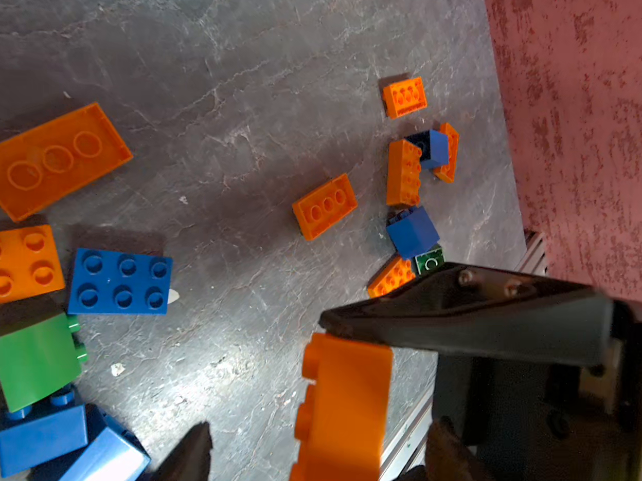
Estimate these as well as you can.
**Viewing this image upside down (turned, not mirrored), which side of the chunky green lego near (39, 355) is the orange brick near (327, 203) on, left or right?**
left

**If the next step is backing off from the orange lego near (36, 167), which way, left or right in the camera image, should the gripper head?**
right

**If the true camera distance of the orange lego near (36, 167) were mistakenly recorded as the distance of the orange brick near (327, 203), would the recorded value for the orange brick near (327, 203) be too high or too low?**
too low

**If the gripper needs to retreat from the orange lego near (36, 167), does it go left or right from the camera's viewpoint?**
right

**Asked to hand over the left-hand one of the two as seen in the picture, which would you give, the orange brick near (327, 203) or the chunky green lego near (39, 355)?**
the chunky green lego

